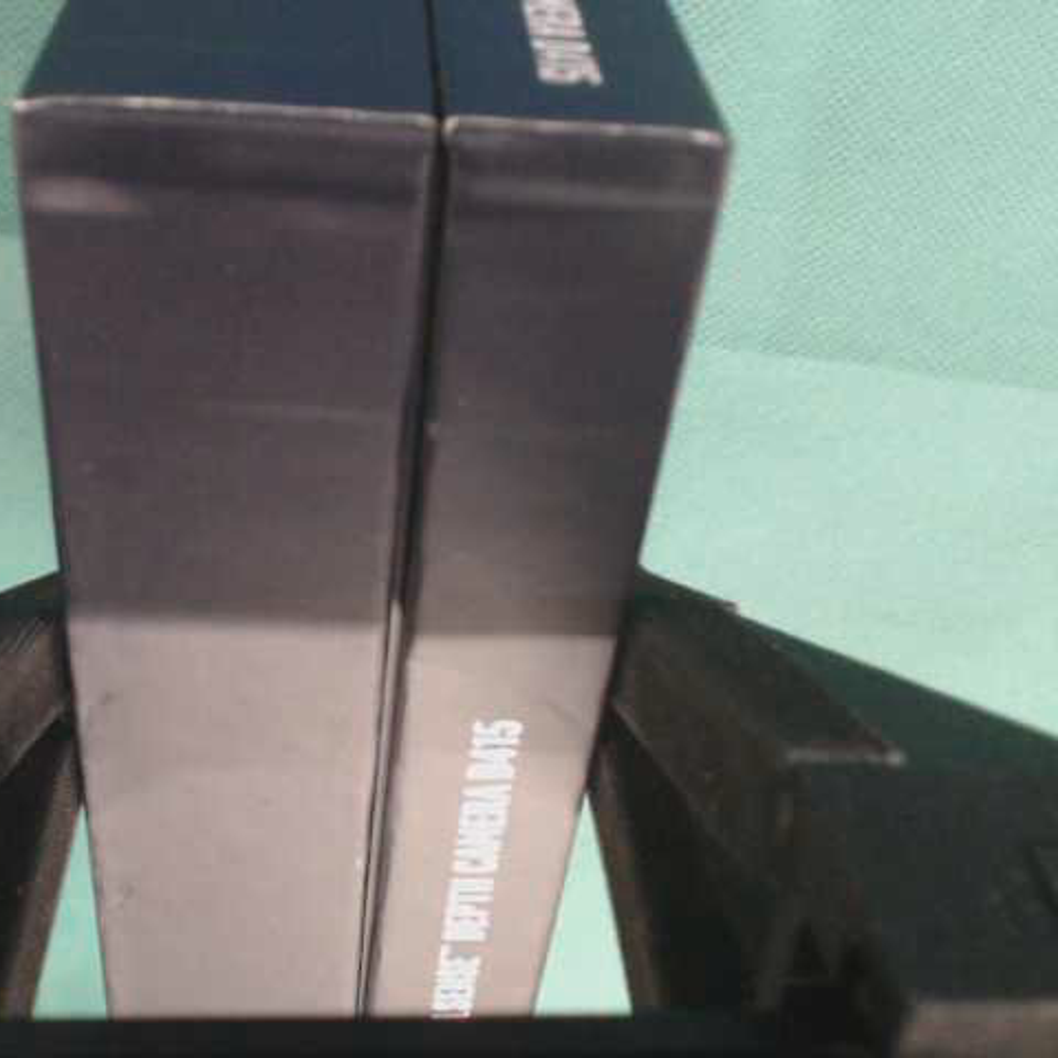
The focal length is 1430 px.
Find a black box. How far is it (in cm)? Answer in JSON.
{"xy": [228, 155], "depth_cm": 9.8}
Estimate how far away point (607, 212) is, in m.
0.10
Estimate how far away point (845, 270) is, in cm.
23.2
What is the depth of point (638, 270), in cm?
10.6
